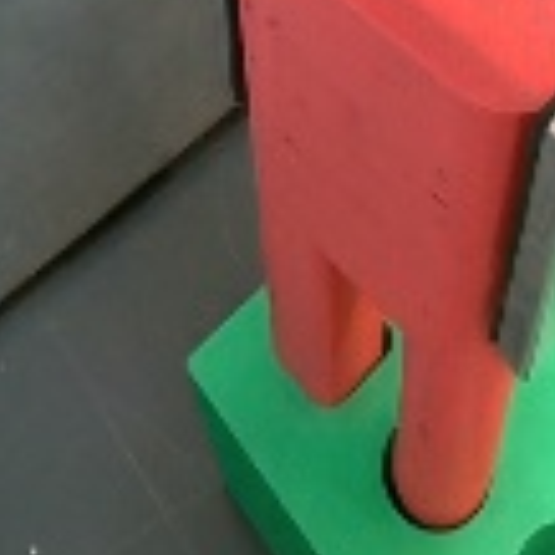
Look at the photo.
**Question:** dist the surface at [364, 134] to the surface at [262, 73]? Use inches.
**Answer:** About 1.0 in

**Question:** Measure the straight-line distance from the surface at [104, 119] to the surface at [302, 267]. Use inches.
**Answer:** About 6.2 in

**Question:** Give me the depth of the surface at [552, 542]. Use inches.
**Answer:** About 7.2 in

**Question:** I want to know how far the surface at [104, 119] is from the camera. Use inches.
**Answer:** About 12.1 in

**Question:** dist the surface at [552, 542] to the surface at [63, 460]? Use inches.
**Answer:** About 6.2 in

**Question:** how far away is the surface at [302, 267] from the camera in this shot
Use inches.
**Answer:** About 6.8 in

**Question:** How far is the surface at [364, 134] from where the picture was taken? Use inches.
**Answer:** About 5.2 in

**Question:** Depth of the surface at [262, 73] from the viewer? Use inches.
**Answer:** About 5.9 in

